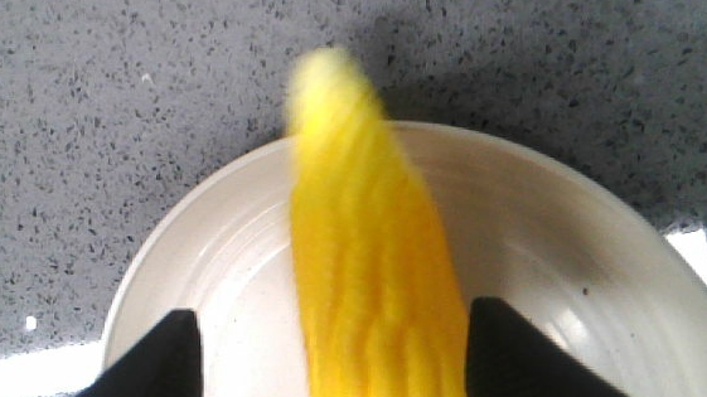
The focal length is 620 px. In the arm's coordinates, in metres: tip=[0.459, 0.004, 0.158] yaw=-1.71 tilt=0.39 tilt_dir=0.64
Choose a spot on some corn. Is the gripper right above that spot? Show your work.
Corn: pixel (382, 311)
Spot straight below the gripper: (371, 294)
Gap right in the picture: about 0.004 m
Gap up in the picture: about -0.004 m
Picture right, in the arm's axes = (cos(yaw), sin(yaw)) = (cos(-1.71), sin(-1.71)) = (-0.139, -0.990)
Picture up, in the arm's axes = (-sin(yaw), cos(yaw)) = (0.990, -0.139)
Move = gap right * picture right + gap up * picture up = 0.004 * (-0.139, -0.990) + (-0.004) * (0.990, -0.139) = (-0.005, -0.003) m
New position = tip + move = (0.459, 0.004) + (-0.005, -0.003) = (0.454, 0.001) m
Distance to move = sqrt((-0.005)^2 + (-0.003)^2) = 0.006 m
Lined up (within 0.02 m)? 0.006 < 0.02, so yes
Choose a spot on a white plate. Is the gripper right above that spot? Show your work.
White plate: pixel (542, 240)
Spot straight below the gripper: (371, 294)
Gap right in the picture: about 0.042 m
Gap up in the picture: about 0.009 m
Picture right, in the arm's axes = (cos(yaw), sin(yaw)) = (cos(-1.71), sin(-1.71)) = (-0.139, -0.990)
Picture up, in the arm's axes = (-sin(yaw), cos(yaw)) = (0.990, -0.139)
Move = gap right * picture right + gap up * picture up = 0.042 * (-0.139, -0.990) + 0.009 * (0.990, -0.139) = (0.003, -0.043) m
New position = tip + move = (0.459, 0.004) + (0.003, -0.043) = (0.462, -0.039) m
Distance to move = sqrt(0.003^2 + (-0.043)^2) = 0.043 m
Lined up (within 0.02 m)? 0.043 >= 0.02, so no
